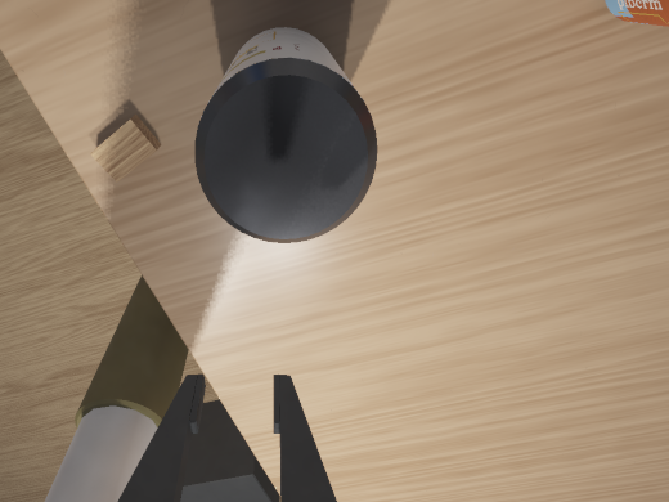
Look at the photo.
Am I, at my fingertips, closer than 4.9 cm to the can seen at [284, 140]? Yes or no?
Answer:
no
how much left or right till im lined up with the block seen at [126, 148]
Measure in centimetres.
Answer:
left 7.8
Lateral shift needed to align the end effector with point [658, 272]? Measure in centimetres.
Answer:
right 30.3
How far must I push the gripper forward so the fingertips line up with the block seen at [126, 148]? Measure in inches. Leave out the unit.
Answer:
6.6
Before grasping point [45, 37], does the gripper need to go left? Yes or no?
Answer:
yes
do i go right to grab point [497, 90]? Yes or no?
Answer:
yes
